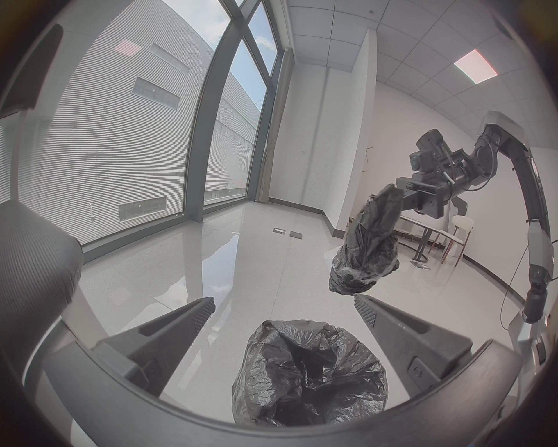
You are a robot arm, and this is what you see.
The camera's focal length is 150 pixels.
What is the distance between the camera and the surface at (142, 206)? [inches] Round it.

~30 inches

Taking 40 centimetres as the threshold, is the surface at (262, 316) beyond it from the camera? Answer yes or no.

Yes

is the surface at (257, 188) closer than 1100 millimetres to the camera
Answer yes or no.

No

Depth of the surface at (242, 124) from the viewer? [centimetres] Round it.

~175 centimetres

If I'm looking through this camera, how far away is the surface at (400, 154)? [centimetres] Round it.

~216 centimetres

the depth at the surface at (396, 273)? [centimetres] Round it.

~103 centimetres

